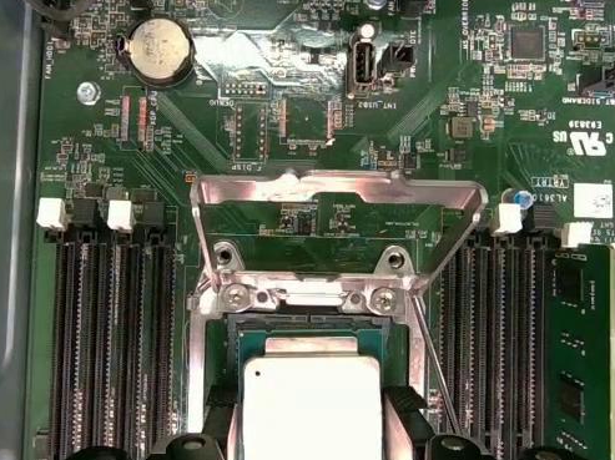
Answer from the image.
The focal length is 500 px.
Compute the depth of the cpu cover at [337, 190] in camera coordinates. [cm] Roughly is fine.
16

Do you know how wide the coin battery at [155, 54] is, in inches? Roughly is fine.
1

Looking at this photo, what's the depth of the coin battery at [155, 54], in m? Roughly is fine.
0.16

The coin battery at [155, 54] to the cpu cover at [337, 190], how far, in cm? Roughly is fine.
7

